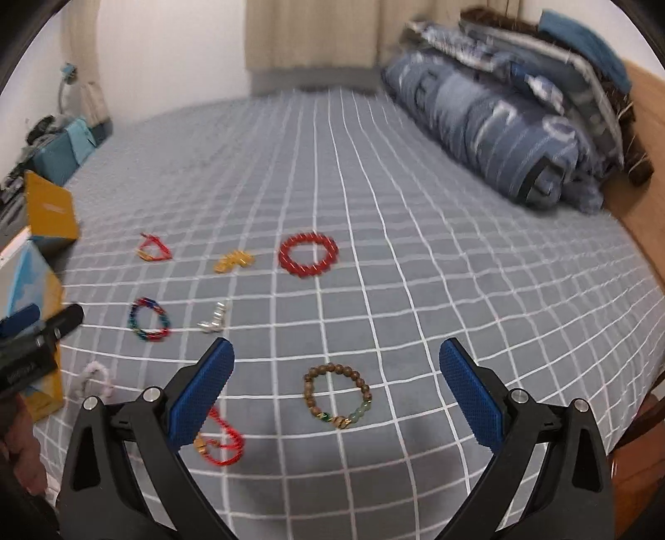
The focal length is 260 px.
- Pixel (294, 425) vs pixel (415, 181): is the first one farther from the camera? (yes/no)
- No.
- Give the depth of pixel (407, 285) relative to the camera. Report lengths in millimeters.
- 285 mm.
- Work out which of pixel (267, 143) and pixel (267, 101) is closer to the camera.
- Pixel (267, 143).
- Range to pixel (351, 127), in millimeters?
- 706 mm.
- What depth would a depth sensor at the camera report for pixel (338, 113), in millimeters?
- 765 mm.
